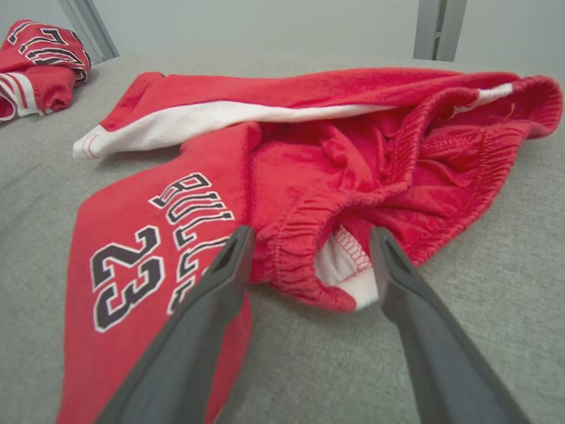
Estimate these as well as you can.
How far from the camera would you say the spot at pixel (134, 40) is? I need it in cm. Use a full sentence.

The spot at pixel (134, 40) has a depth from the camera of 90.0 cm.

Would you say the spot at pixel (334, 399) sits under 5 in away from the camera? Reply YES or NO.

YES

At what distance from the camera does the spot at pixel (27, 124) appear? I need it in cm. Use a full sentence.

In camera coordinates, the spot at pixel (27, 124) has a depth of 32.8 cm.

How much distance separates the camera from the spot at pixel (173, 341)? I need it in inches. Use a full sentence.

In this image, the depth of the spot at pixel (173, 341) is roughly 2.6 in.

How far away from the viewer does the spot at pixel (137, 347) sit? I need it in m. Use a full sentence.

From the viewpoint of this photo, the spot at pixel (137, 347) is 0.094 m away.

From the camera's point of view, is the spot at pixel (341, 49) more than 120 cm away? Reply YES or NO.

NO

